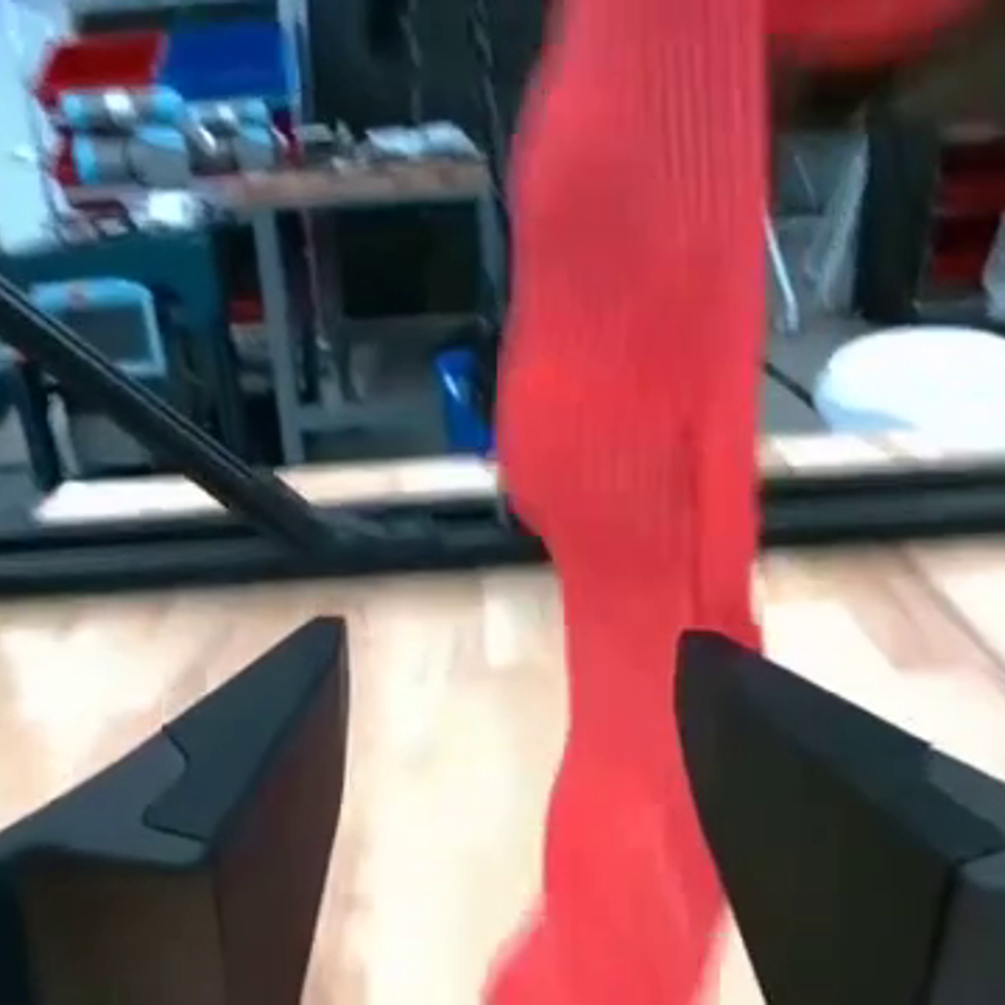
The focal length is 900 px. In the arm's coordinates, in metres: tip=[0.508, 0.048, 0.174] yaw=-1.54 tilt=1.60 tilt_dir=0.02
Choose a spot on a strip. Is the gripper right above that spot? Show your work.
Strip: at (640, 531)
Going straight down, the gripper lands: below the image
Error right in the image ≈ 0.020 m
Error up in the image ≈ 0.026 m
Image right, in the arm's axes = (cos(yaw), sin(yaw)) = (cos(-1.54), sin(-1.54)) = (0.031, -1.000)
Image up, in the arm's axes = (-sin(yaw), cos(yaw)) = (1.000, 0.031)
Move = error right × image right + error up × image up = 0.020 × (0.031, -1.000) + 0.026 × (1.000, 0.031) = (0.027, -0.019) m
Goal = tip + move = (0.508, 0.048) + (0.027, -0.019) = (0.535, 0.029) m
Length of the move = √(0.027² + (-0.019)²) = 0.033 m
Lined up (within 0.02 m)? 0.033 ≥ 0.02, so no
